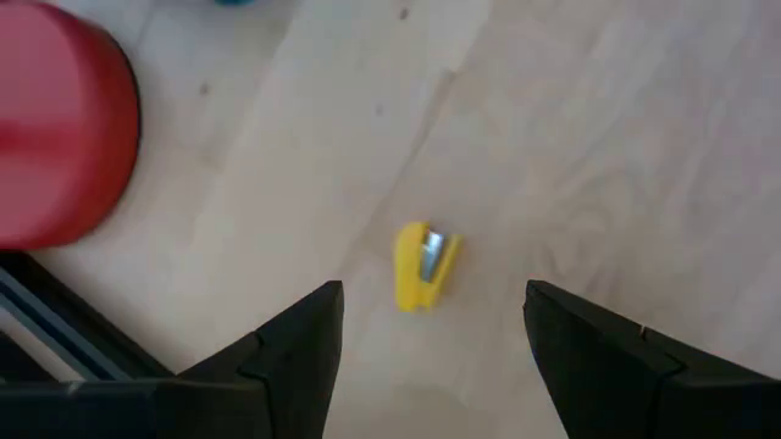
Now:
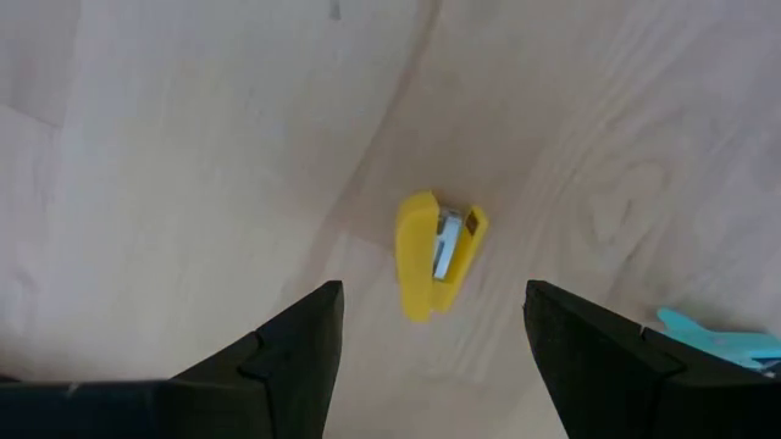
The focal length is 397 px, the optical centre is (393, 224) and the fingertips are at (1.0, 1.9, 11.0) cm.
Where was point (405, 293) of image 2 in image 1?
[399, 292]
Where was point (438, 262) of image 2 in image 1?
[424, 267]
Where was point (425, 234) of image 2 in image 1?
[413, 242]
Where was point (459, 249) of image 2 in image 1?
[440, 257]
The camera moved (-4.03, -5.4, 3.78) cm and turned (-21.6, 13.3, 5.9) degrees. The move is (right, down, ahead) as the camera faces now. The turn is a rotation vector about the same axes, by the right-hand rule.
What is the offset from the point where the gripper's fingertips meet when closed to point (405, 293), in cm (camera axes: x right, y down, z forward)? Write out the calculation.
In image 1: (399, 292)
Lens distortion: small
With the camera's turn undone = (399, 292) rotated by (21.6, -13.3, -5.9) degrees = (303, 144)
Disparity in y = 144 - 293 = -149 px
Pixels from centre = 144 - 224 = -80 px
Depth = (focal length * move down - pixels from centre * move ahead) / disparity = (397 * (-5.4) - (-80) * 3.78) / (-149) = (-2143.8 - (-302.4)) / (-149) = -1841.4 / (-149) = 12.4 cm
Right of the camera = (x - centre x) * depth / focal length = (405 - 393) * 12.4 / 397 = 0.4 cm
Down from the camera = (y - centre y) * depth / focal length = (293 - 224) * 12.4 / 397 = 2.2 cm
Offset = (right, down, depth) - fingertips = (0.4, 2.2, 12.4) - (1.0, 1.9, 11.0) = (-0.6, 0.3, 1.4) cm
Between the fingers? maybe
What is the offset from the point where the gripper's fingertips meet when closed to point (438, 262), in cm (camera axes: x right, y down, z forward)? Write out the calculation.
In image 1: (424, 267)
Lens distortion: small
With the camera's turn undone = (424, 267) rotated by (21.6, -13.3, -5.9) degrees = (326, 115)
Disparity in y = 115 - 262 = -147 px
Pixels from centre = 115 - 224 = -109 px
Depth = (focal length * move down - pixels from centre * move ahead) / disparity = (397 * (-5.4) - (-109) * 3.78) / (-147) = (-2143.8 - (-412.02)) / (-147) = -1731.78 / (-147) = 11.8 cm
Right of the camera = (x - centre x) * depth / focal length = (438 - 393) * 11.8 / 397 = 1.3 cm
Down from the camera = (y - centre y) * depth / focal length = (262 - 224) * 11.8 / 397 = 1.1 cm
Offset = (right, down, depth) - fingertips = (1.3, 1.1, 11.8) - (1.0, 1.9, 11.0) = (0.3, -0.8, 0.8) cm
Between the fingers? maybe
